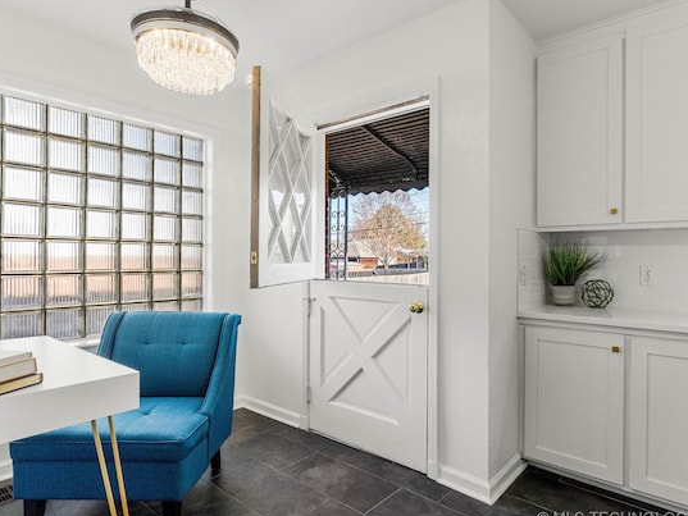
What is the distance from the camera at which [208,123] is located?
3335 mm

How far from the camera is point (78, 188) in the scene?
2.78 m

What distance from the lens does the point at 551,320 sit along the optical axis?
2.35m

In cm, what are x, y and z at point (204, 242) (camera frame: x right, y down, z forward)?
(-110, -12, 342)

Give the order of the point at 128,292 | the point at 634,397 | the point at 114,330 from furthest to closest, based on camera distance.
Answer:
1. the point at 128,292
2. the point at 114,330
3. the point at 634,397

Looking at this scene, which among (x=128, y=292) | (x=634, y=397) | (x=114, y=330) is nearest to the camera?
(x=634, y=397)

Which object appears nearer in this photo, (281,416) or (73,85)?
(73,85)

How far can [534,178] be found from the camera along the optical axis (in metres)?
2.66

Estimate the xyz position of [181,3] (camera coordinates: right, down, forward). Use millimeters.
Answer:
(-895, -1409, 2398)

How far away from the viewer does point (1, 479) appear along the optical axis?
2416 millimetres

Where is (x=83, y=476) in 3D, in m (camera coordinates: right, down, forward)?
(-1.09, 0.92, 1.83)

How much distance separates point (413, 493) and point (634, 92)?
8.21ft

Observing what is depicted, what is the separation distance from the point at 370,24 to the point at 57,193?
7.12ft

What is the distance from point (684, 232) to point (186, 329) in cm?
294

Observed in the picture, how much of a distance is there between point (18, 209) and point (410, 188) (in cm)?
236

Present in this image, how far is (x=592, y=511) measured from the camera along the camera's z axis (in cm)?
204

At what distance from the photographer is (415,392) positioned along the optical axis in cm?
248

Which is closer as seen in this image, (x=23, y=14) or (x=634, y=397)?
(x=634, y=397)

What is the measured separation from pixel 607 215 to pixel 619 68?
0.83 metres

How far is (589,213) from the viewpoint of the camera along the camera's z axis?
2.44 m

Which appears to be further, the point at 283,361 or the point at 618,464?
the point at 283,361

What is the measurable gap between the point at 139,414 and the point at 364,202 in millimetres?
1914

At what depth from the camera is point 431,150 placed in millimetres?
2407
